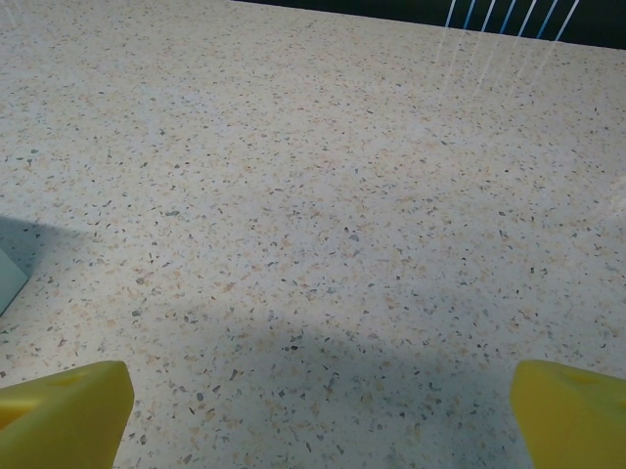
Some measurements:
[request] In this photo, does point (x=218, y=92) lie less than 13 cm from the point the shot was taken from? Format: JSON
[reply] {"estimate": false}
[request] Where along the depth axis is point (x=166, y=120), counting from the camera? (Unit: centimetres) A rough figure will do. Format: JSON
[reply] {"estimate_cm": 26}
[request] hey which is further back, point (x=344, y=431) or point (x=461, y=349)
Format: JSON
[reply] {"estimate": "point (x=461, y=349)"}
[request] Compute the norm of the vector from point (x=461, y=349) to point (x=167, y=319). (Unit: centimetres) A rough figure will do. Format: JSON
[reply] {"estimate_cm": 13}
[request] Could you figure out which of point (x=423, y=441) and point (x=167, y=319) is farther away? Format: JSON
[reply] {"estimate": "point (x=167, y=319)"}
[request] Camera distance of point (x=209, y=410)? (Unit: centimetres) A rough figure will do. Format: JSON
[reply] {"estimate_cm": 15}
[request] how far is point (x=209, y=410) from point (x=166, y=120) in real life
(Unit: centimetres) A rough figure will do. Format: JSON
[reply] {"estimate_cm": 20}
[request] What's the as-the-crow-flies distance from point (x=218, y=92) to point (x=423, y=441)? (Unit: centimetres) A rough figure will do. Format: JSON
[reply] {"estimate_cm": 26}
